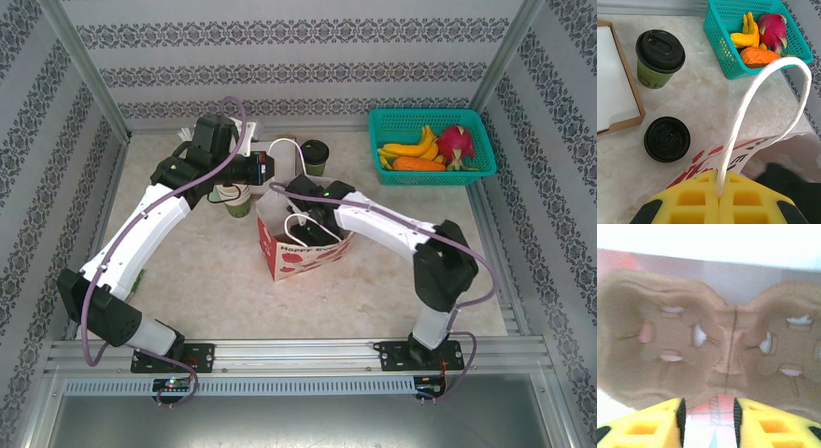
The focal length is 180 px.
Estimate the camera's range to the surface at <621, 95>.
about 36.1 cm

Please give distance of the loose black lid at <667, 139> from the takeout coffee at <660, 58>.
about 15.8 cm

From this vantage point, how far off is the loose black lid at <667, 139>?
about 37.8 cm

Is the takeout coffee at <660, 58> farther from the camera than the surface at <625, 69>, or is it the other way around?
the surface at <625, 69>

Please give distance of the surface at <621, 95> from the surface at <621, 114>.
about 4.0 cm

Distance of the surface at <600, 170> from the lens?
about 32.8 cm

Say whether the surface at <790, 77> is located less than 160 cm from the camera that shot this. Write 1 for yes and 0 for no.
1

